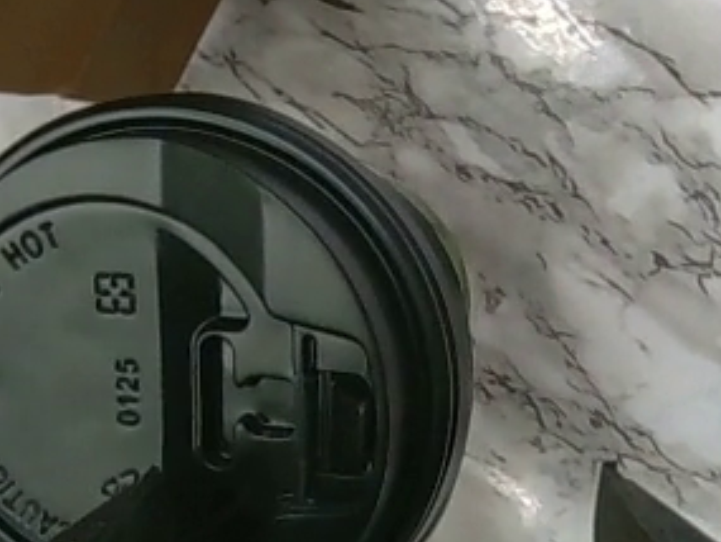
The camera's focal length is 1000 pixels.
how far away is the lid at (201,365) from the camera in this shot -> 14.8 centimetres
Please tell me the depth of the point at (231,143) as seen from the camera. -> 14.8 centimetres
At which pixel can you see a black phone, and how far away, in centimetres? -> not in view
